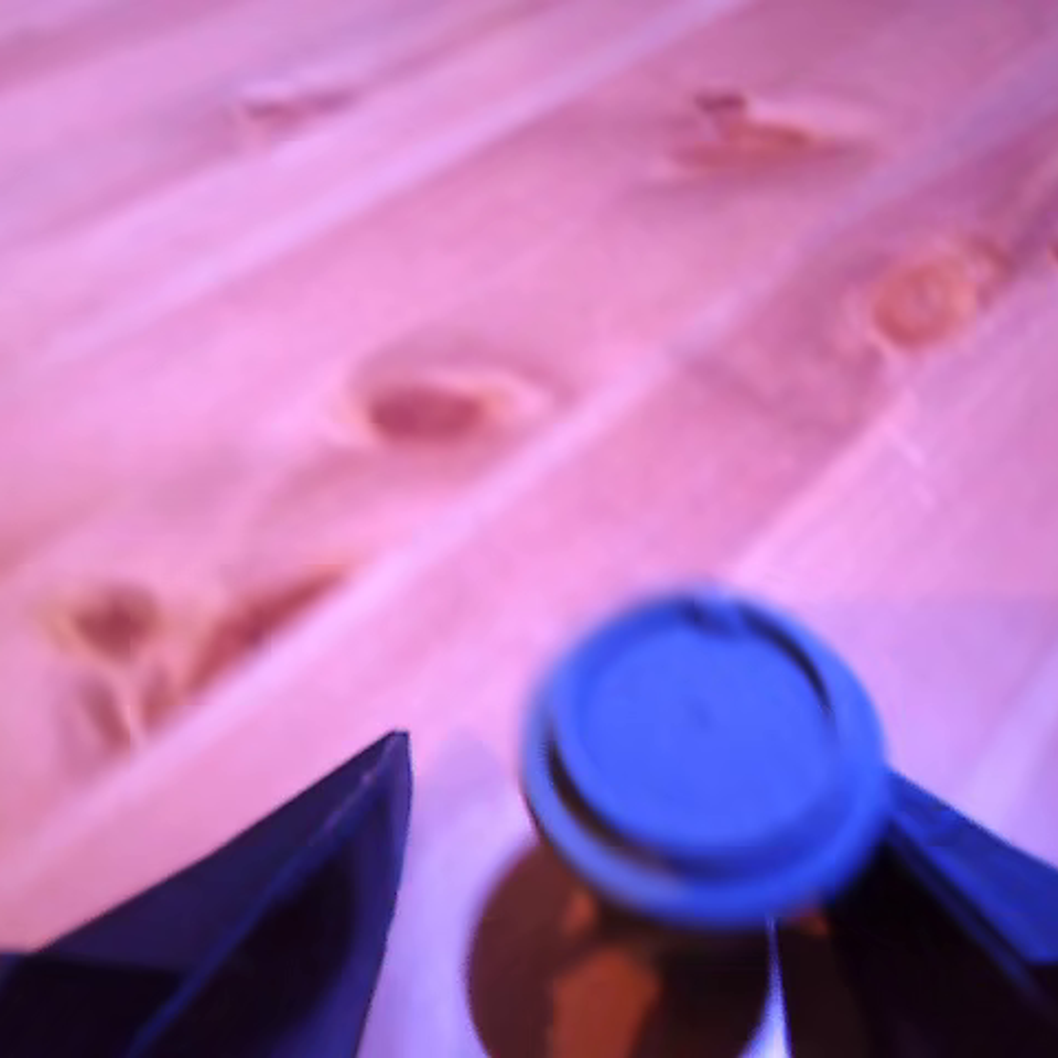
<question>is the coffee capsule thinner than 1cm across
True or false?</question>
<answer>false</answer>
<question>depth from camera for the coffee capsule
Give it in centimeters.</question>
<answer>9.4cm</answer>
